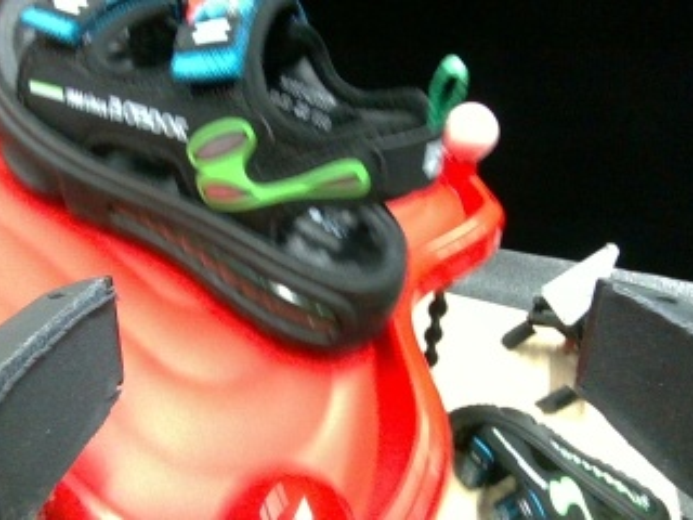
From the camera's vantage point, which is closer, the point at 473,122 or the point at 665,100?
the point at 473,122

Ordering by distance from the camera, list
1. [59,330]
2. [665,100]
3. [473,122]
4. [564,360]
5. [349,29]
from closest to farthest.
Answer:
[59,330] < [473,122] < [564,360] < [665,100] < [349,29]

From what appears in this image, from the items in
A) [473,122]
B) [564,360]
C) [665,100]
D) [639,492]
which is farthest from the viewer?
[665,100]

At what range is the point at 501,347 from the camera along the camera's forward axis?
0.619 meters

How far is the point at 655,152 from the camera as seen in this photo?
130.2cm

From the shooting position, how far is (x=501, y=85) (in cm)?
133.0

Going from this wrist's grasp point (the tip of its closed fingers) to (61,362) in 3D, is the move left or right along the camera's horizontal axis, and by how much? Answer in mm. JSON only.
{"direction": "left", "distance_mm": 41}

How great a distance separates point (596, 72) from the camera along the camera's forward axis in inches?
48.74

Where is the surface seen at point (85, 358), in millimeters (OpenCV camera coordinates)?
(-42, 16, 71)

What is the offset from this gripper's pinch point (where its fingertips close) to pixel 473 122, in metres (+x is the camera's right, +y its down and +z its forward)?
(0.072, -0.086, 0.161)

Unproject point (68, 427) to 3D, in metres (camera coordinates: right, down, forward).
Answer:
(-0.043, 0.026, 0.068)

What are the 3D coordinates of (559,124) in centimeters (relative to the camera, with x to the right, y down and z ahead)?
(58.2, -37.2, 133.8)

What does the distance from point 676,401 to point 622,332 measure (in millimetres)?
12

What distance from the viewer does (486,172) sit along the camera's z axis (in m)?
1.493

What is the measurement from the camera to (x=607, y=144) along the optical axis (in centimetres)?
132.5

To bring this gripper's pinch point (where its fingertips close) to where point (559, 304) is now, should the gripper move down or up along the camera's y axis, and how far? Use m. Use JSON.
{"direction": "down", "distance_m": 0.040}

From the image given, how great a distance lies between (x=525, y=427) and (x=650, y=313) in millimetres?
398

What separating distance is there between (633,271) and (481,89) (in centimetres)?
75.7

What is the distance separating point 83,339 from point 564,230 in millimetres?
1625

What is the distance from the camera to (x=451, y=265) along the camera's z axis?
0.242 meters

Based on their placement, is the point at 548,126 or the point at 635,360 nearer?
the point at 635,360

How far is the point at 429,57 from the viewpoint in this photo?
4.423ft

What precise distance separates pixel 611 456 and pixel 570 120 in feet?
3.464

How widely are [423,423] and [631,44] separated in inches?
52.78

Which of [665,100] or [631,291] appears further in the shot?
[665,100]

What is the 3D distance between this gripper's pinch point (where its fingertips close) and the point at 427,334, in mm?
519

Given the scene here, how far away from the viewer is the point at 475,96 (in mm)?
1369
